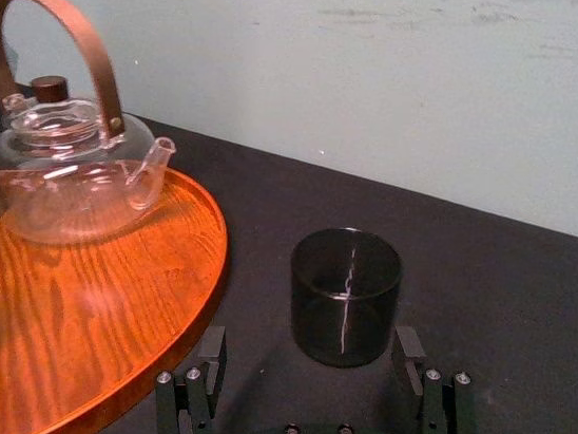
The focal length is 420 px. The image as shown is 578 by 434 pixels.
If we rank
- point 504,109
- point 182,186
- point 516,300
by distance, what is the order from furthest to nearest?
point 182,186 > point 504,109 > point 516,300

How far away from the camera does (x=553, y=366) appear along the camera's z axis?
0.818 ft

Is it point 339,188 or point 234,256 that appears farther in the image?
point 339,188

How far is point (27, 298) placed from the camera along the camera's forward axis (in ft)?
0.97

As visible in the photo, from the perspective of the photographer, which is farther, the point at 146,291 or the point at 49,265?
the point at 49,265

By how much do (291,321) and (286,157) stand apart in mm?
263

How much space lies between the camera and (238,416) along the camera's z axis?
226 millimetres

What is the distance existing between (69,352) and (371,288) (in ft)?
0.65

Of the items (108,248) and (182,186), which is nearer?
(108,248)

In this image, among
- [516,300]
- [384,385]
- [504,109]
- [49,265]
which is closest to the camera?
[384,385]

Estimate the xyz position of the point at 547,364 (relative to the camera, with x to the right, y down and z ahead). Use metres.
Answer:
(0.159, 0.091, 0.251)

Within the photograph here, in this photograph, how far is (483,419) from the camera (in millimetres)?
222

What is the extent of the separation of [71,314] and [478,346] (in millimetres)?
271

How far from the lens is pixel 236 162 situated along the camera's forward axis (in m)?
0.49

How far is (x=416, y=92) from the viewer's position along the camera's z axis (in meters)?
0.39

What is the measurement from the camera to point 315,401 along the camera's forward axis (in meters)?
0.23

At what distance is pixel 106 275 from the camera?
317 millimetres

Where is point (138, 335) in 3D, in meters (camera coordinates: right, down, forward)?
(-0.097, 0.076, 0.268)

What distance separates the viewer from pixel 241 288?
1.016 ft

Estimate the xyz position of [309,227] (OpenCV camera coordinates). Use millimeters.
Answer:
(19, 10, 376)

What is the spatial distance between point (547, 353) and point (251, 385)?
18.7cm

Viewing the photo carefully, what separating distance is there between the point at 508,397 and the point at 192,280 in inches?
8.62

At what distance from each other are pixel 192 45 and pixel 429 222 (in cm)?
35.0
